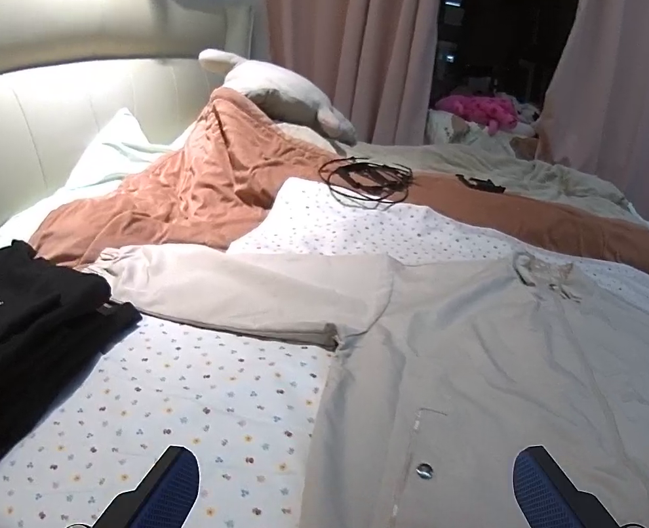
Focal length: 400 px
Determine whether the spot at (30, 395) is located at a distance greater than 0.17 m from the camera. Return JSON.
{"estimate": true}
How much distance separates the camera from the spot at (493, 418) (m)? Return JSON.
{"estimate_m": 0.373}
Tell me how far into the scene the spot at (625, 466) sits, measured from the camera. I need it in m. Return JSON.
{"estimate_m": 0.294}
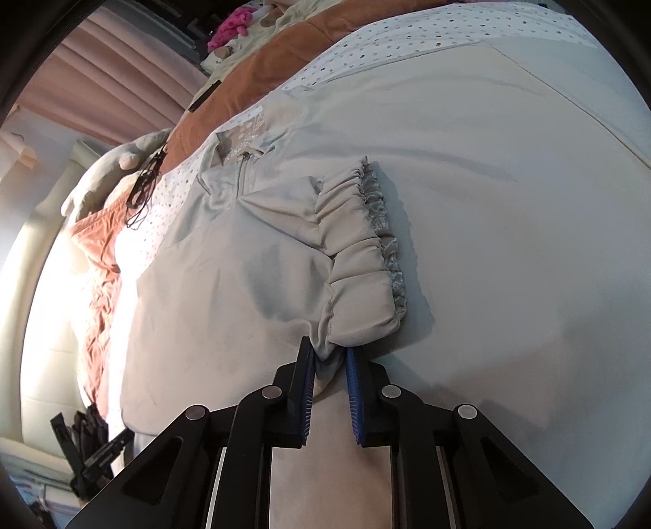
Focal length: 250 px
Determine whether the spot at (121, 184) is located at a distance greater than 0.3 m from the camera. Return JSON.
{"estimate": true}
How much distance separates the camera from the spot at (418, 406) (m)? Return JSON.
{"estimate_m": 0.067}
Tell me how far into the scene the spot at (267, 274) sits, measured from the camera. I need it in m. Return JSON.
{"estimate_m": 0.148}
